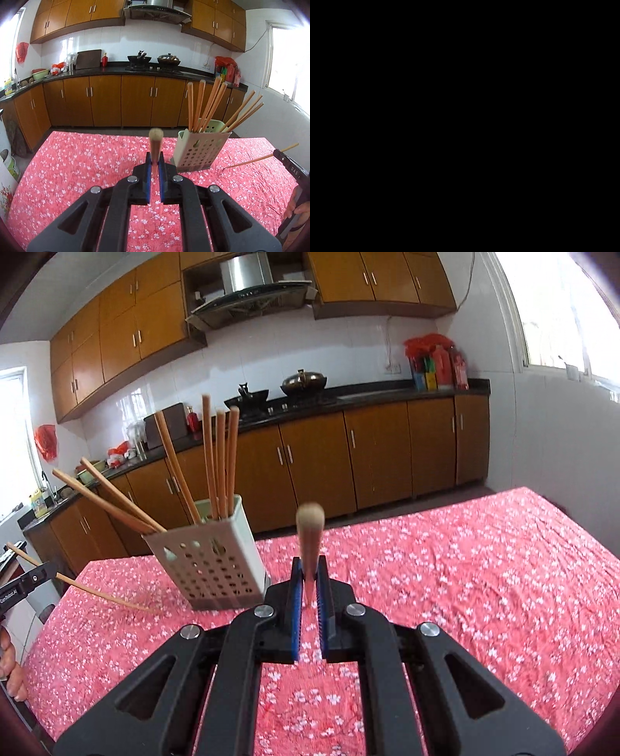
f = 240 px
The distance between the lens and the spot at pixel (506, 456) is 4ft.
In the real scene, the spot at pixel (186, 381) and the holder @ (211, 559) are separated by 6ft, point to point.
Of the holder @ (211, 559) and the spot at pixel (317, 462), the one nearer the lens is the holder @ (211, 559).
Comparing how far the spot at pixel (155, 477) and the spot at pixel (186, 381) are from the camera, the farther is the spot at pixel (186, 381).
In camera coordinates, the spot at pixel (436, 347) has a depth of 4ft.
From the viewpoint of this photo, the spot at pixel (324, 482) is 5ft away.
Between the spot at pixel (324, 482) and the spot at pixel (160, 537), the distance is 4ft.
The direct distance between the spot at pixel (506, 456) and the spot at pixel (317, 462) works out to 5ft.
